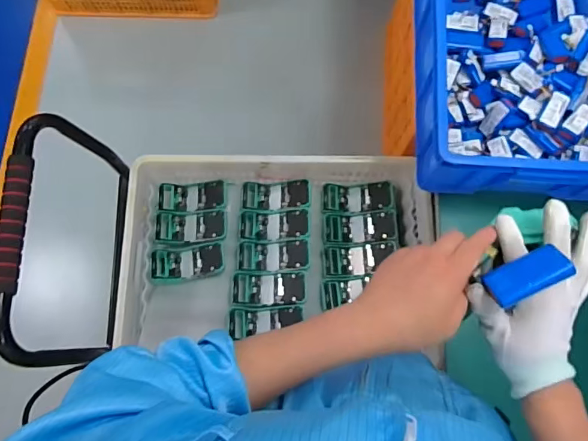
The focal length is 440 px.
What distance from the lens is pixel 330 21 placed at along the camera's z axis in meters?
2.011

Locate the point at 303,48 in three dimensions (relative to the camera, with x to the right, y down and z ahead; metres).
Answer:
(0.045, -0.807, 2.083)

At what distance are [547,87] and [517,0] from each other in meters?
0.238

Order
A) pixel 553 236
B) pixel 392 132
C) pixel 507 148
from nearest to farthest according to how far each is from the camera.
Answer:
pixel 553 236 → pixel 507 148 → pixel 392 132

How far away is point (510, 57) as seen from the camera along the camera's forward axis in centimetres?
81.9

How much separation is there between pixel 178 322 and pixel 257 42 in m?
1.529

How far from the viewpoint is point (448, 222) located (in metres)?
0.781

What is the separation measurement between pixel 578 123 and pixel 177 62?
1.735 m

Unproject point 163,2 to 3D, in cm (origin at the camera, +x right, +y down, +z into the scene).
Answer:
(-52.3, -87.4, 177.8)

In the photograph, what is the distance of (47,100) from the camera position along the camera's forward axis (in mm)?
1746

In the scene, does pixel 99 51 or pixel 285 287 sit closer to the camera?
pixel 285 287

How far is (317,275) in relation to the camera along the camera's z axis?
106.8cm

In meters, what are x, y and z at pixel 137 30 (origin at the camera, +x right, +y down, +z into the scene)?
(-0.683, -0.831, 1.940)

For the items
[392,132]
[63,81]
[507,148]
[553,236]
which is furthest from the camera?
[63,81]

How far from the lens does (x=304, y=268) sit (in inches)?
40.82

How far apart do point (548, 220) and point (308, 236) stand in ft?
2.257

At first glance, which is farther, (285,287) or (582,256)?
(285,287)

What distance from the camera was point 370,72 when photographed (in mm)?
2057

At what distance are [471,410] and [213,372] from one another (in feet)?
0.810

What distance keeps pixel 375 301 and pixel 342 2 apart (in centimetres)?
191.1

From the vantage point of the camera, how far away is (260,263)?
106.5cm

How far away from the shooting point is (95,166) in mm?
1590

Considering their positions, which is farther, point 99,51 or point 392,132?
point 99,51
